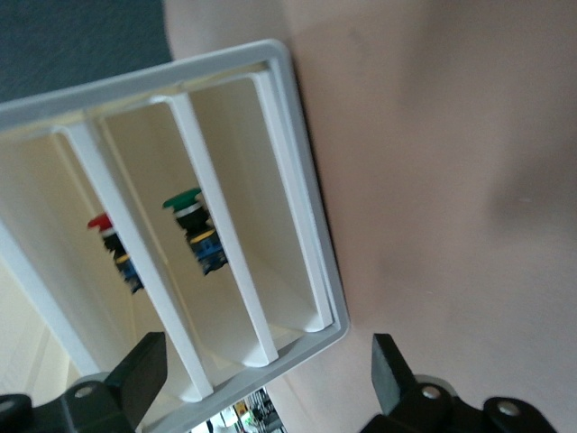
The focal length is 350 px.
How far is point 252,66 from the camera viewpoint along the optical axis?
0.842 feet

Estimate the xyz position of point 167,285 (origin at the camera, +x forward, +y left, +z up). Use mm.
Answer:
(267, 95, -50)

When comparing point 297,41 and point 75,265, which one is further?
point 75,265

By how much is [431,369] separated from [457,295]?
0.288 feet

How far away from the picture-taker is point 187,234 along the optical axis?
1.099 ft

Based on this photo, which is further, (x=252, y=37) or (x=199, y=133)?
(x=252, y=37)

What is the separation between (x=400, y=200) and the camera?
217mm

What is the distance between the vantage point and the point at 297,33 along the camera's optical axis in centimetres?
24.7

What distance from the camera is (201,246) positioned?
325 mm

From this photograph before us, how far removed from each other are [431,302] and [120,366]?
0.186 m

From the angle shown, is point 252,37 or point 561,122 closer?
point 561,122

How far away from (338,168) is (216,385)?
0.226 metres

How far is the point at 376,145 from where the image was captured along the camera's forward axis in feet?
0.713

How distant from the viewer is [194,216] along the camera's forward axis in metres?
0.329

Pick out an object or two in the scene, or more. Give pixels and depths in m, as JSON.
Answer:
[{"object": "green-capped button", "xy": [195, 235], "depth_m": 0.328}, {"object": "small red-capped push button", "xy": [113, 248], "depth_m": 0.322}]

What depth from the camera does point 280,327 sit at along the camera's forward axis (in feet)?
1.246

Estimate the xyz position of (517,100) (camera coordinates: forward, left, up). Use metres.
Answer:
(0.132, -0.086, 0.046)
